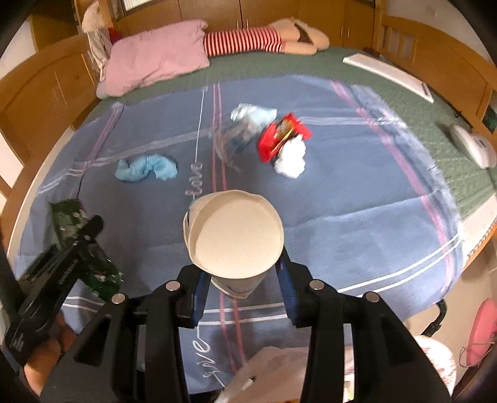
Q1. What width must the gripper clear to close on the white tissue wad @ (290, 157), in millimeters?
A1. approximately 38 millimeters

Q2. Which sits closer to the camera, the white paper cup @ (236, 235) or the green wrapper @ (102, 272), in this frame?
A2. the white paper cup

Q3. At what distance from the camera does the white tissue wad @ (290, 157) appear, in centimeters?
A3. approximately 25.3 centimeters

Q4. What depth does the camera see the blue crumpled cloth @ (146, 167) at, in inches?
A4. approximately 11.2 inches

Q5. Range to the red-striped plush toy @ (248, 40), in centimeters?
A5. approximately 70.6 centimeters

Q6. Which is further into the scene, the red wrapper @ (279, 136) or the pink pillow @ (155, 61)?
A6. the pink pillow

